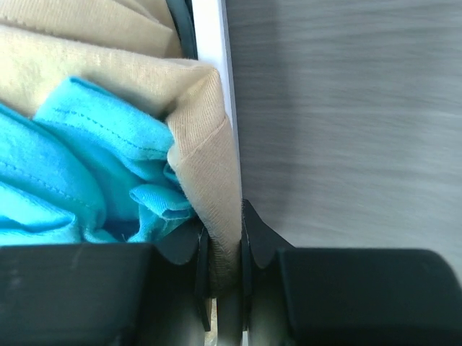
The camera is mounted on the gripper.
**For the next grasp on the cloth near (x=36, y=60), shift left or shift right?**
Left.

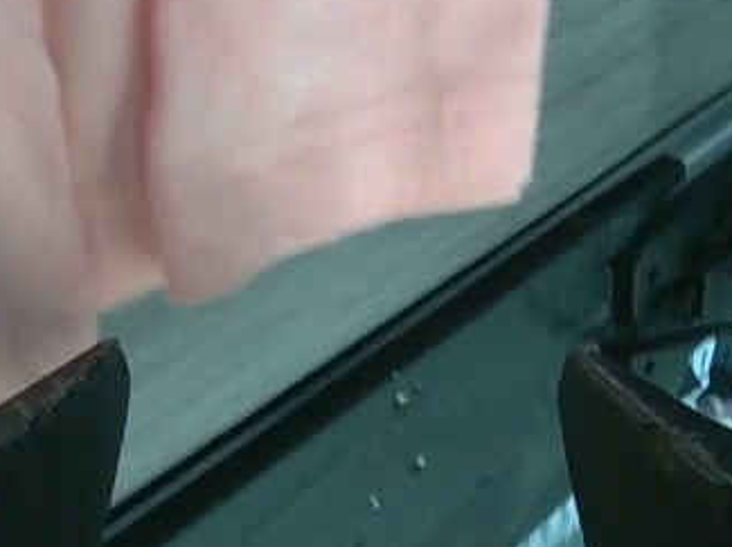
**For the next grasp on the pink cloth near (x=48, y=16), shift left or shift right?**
Left.

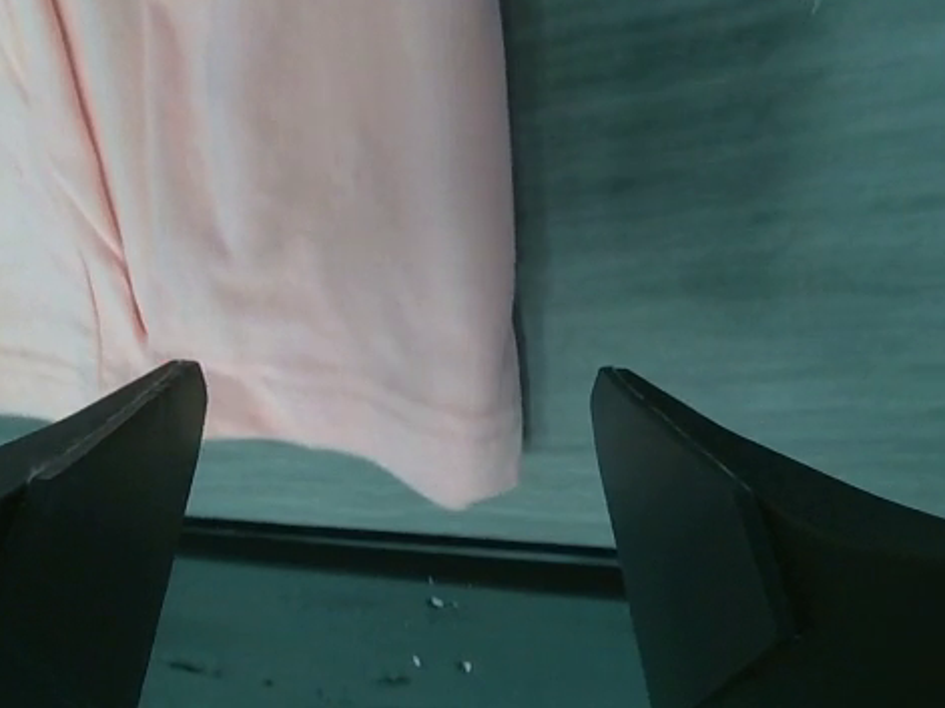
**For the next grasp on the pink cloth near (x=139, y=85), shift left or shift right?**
Left.

